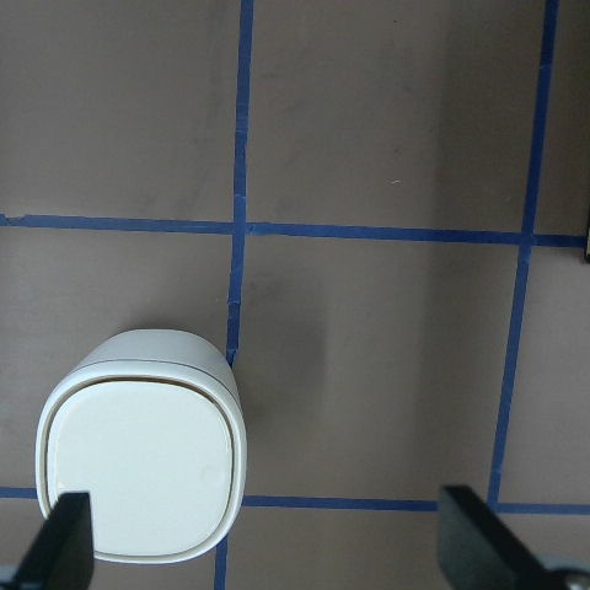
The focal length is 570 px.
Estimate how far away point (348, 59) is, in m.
0.44
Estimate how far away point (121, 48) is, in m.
0.43
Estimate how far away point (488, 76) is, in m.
0.44
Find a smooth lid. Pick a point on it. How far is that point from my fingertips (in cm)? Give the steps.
Where the fingertips would meet: pixel (262, 505), depth ≈ 16.0 cm
Smooth lid: pixel (146, 445), depth ≈ 34.5 cm
Ahead = object depth − fingertip depth = 34.5 − 16.0 = 18.5 cm
Right of the fingertips ≈ -5.7 cm
Down from the fingertips ≈ 3.4 cm
Straight-line distance = √(ahead² + right² + down²) = √(18.5² + (-5.7)² + 3.4²) = 19.7 cm
